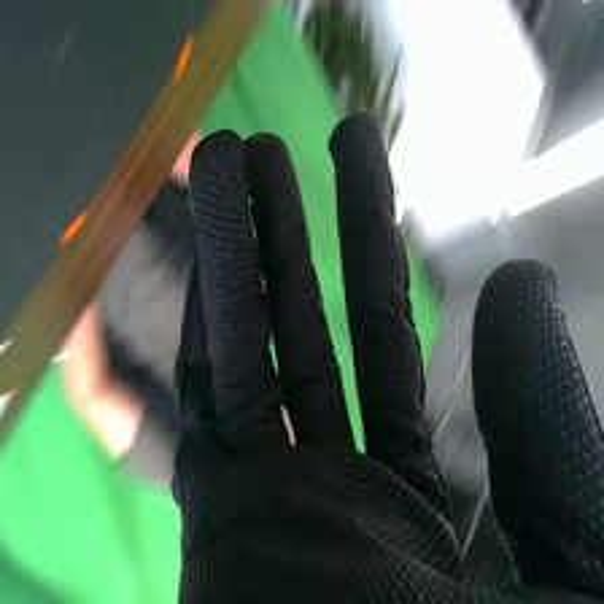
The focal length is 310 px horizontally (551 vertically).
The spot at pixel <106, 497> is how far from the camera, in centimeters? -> 119.6 centimeters
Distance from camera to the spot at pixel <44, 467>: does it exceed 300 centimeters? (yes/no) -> no
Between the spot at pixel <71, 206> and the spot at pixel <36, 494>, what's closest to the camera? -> the spot at pixel <71, 206>
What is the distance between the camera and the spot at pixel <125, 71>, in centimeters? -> 26.8 centimeters
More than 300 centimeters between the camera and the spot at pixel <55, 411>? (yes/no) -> no
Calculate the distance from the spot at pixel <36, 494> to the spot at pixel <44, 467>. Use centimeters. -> 5.5 centimeters
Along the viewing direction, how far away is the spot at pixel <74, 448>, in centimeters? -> 117.2 centimeters
